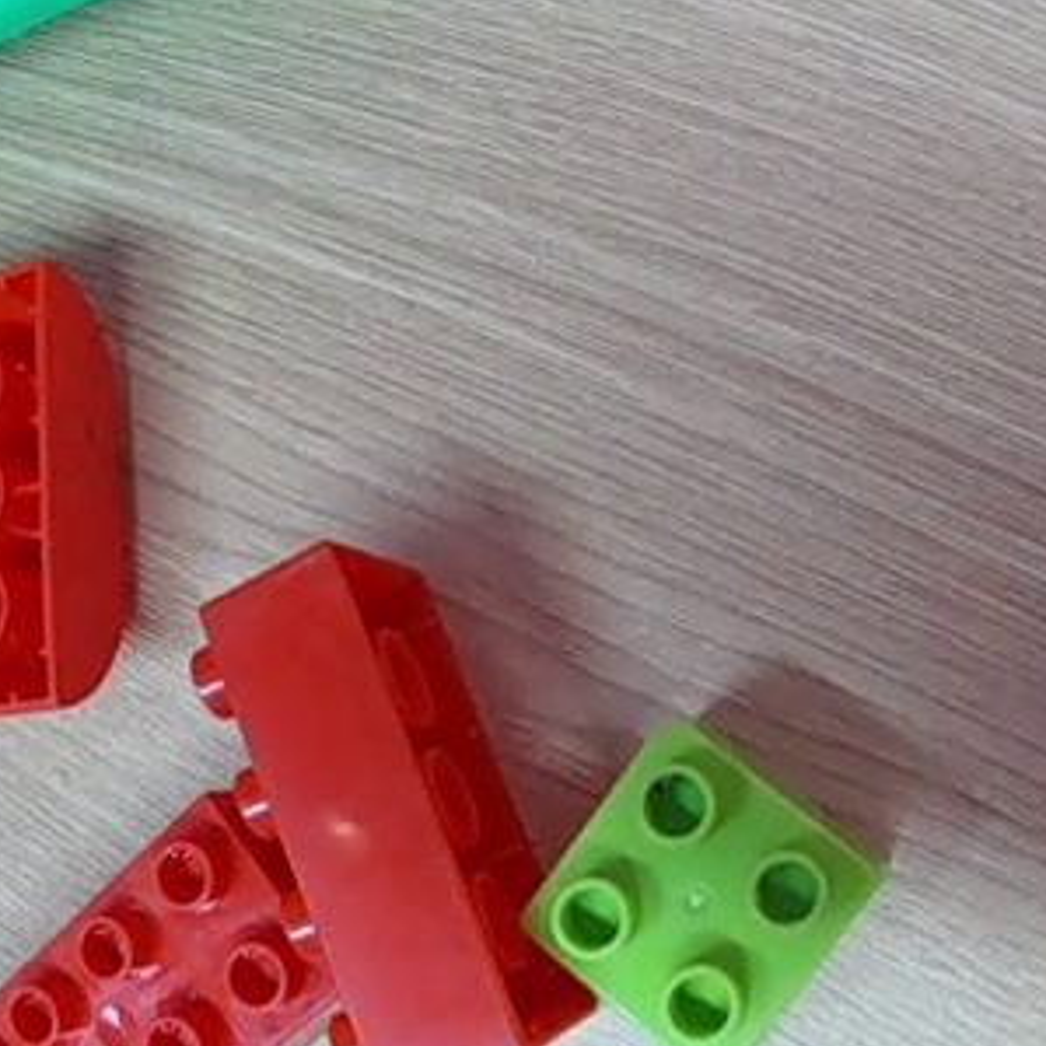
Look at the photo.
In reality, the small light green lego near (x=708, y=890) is 31 millimetres wide.
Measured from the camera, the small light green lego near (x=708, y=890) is 165 millimetres away.
